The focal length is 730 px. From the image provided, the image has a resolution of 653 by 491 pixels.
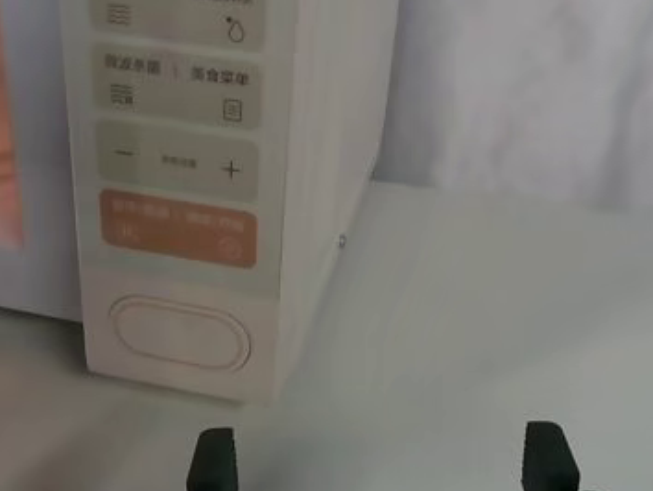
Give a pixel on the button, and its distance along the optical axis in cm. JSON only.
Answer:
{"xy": [183, 333], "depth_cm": 28.2}

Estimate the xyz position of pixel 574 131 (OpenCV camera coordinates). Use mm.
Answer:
(198, -91, 570)

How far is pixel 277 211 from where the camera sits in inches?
9.79

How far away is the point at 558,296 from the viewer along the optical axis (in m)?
0.410

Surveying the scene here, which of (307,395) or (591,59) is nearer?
(307,395)

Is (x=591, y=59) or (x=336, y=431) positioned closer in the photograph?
(x=336, y=431)

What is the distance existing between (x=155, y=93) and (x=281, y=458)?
14.8cm

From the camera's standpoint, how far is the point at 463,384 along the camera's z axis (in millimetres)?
337

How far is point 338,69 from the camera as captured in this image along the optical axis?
291 millimetres

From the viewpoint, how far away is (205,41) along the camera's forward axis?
225 millimetres

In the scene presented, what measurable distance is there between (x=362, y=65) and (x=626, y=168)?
31.4 centimetres

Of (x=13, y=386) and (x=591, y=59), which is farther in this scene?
(x=591, y=59)

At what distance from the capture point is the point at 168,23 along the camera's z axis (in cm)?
22.5

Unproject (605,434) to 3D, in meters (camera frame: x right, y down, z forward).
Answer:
(0.121, 0.082, 0.316)

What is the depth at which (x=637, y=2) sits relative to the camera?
20.46 inches

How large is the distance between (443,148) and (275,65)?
1.259ft

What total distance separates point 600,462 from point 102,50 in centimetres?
25.0

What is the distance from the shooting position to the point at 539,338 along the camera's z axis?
373 millimetres
